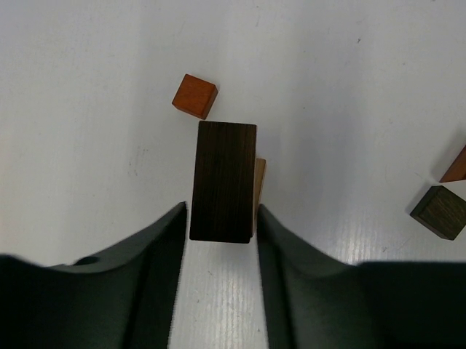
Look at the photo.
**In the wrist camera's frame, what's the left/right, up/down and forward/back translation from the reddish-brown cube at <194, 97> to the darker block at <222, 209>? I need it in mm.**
Right by 27 millimetres, down by 83 millimetres and back by 105 millimetres

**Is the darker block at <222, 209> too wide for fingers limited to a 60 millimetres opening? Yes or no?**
No

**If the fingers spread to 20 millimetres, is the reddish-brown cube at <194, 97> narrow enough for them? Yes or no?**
No

